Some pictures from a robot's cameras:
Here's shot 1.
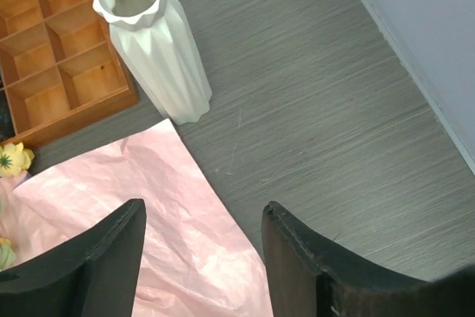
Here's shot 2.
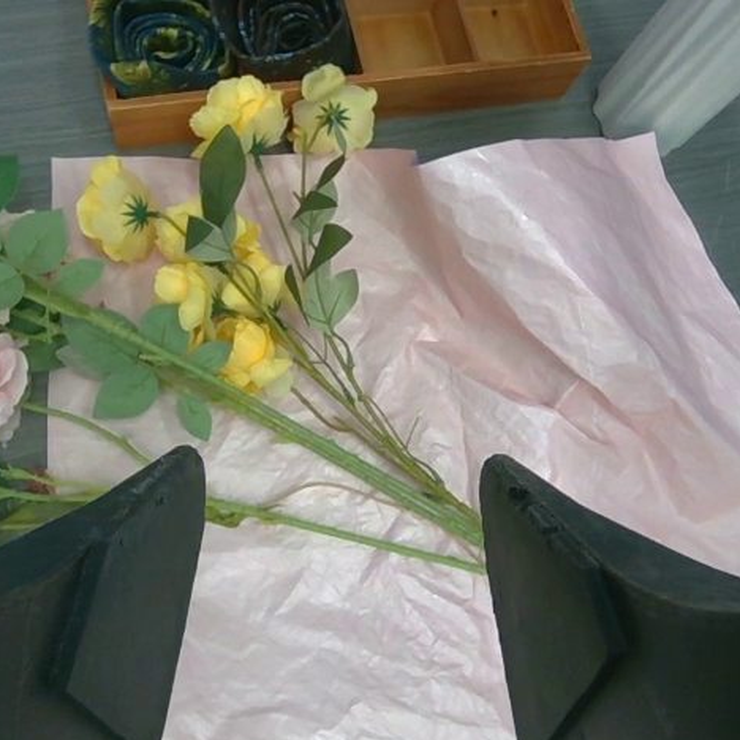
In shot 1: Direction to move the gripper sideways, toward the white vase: left.
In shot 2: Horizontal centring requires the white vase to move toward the left.
